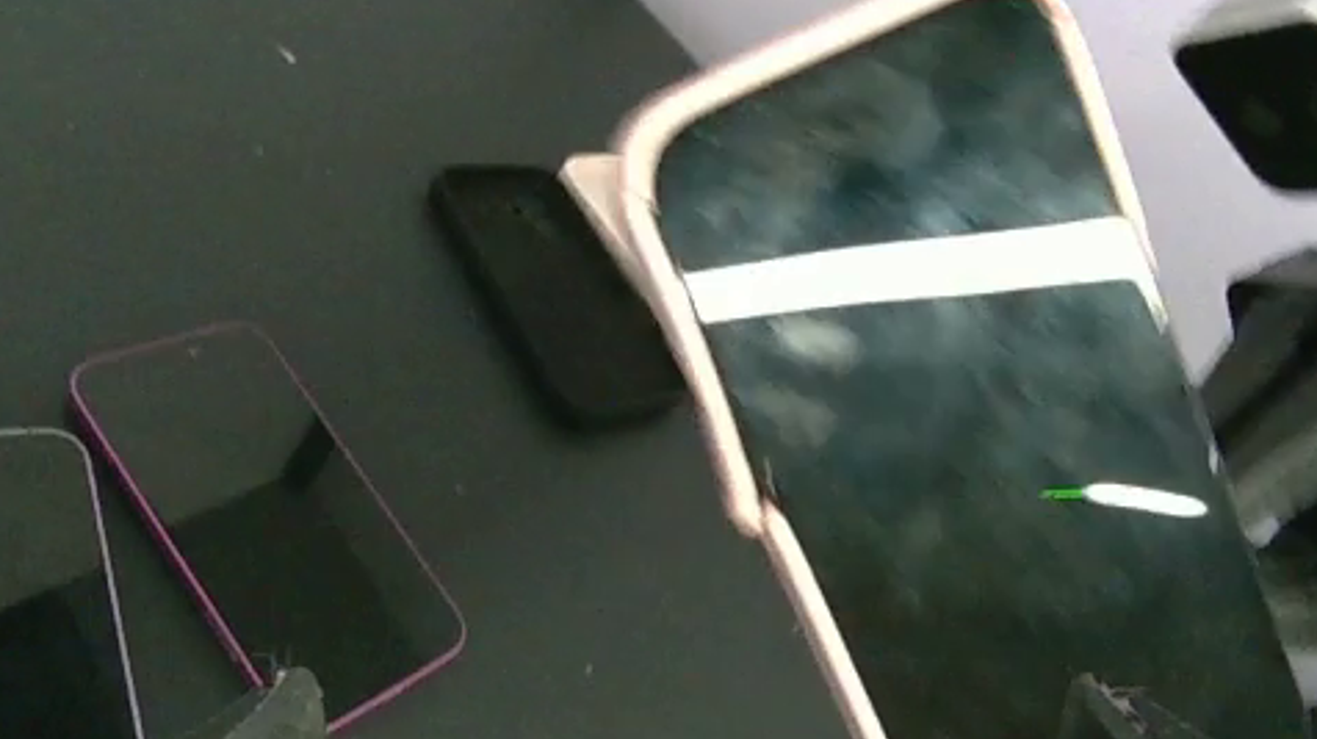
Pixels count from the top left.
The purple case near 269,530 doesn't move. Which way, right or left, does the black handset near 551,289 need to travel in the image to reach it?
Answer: left
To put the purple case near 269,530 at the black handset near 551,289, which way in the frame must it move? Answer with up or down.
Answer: up
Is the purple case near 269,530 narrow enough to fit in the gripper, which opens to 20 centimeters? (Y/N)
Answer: Y
